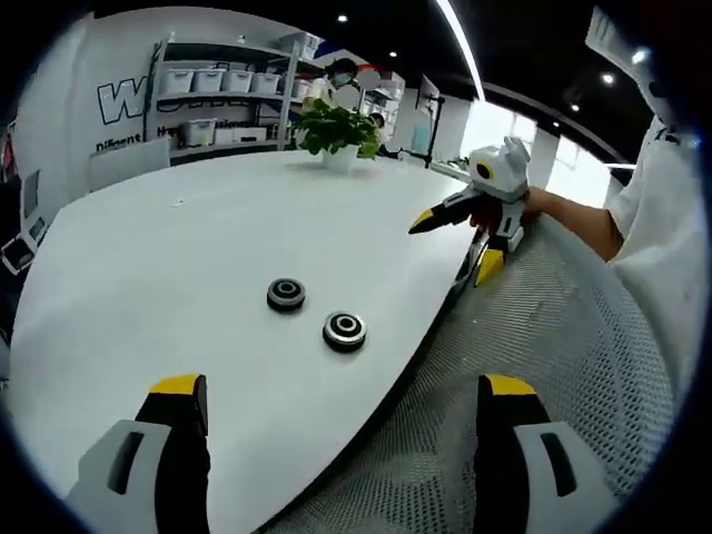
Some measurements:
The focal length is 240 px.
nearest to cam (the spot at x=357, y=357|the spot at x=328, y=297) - The spot at x=357, y=357
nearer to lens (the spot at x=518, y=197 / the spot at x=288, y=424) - The spot at x=288, y=424
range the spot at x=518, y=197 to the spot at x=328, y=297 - 28.9 cm
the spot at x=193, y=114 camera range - 155.0 cm
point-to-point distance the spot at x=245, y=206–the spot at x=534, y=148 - 574.9 cm
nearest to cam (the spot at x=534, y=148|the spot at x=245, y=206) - The spot at x=245, y=206
